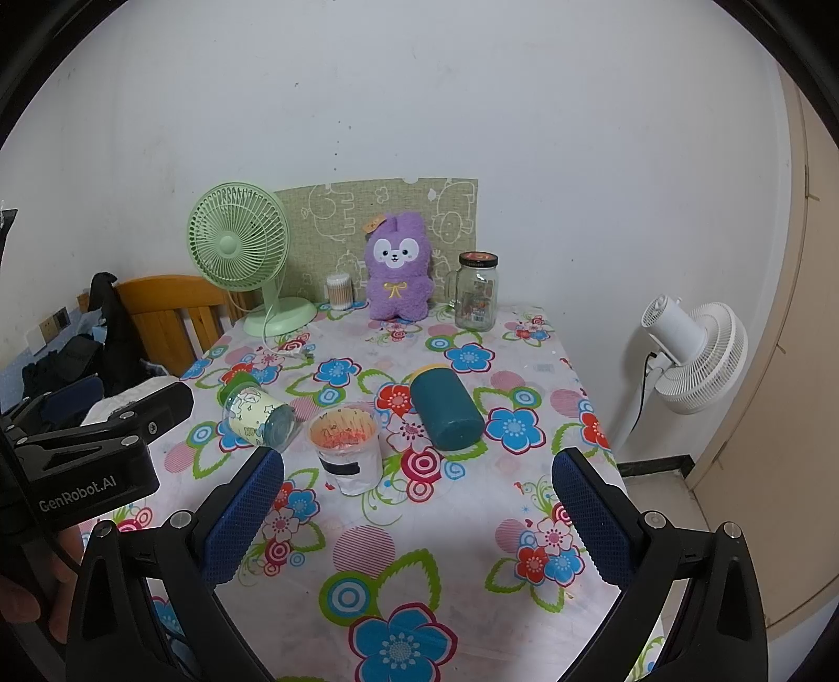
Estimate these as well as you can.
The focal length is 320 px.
To get to the patterned bottle near (257, 415), must the teal bottle near (443, 412) move right or left in the picture?
(A) right
(B) left
Answer: (B) left
Compared with 1.4 inches, is the teal bottle near (443, 412) wider?
(A) Yes
(B) No
Answer: (A) Yes
What camera-frame translation would place the teal bottle near (443, 412) exactly where the cup near (346, 451) is (left/right, up/down, forward/back)?
(A) 3.6 inches to the right, 0.9 inches up, 3.2 inches back
(B) 3.6 inches to the left, 0.9 inches up, 3.2 inches back
(C) 3.6 inches to the right, 0.9 inches down, 3.2 inches back
(D) 3.6 inches to the left, 0.9 inches down, 3.2 inches back
Answer: (D) 3.6 inches to the left, 0.9 inches down, 3.2 inches back
